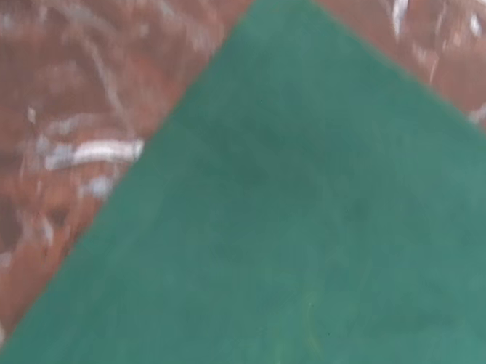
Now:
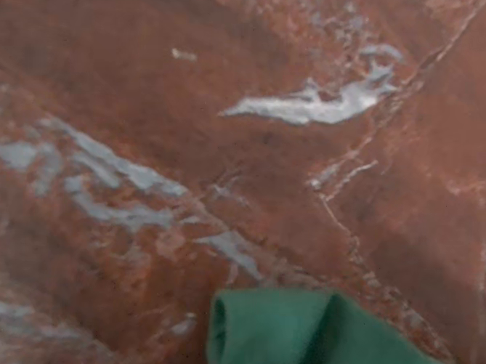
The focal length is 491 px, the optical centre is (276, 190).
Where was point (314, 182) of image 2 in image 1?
out of view
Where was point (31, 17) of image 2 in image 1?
out of view
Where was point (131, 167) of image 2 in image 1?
out of view
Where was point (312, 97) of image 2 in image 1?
out of view
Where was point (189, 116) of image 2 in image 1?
out of view
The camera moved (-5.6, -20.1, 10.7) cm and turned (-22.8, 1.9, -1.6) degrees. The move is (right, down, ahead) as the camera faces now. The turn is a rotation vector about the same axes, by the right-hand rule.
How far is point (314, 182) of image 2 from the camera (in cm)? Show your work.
In image 1: out of view, so can't triangulate
Estimated depth ≈ 10.3 cm
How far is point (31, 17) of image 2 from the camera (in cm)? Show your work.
In image 1: out of view, so can't triangulate
Estimated depth ≈ 8.6 cm
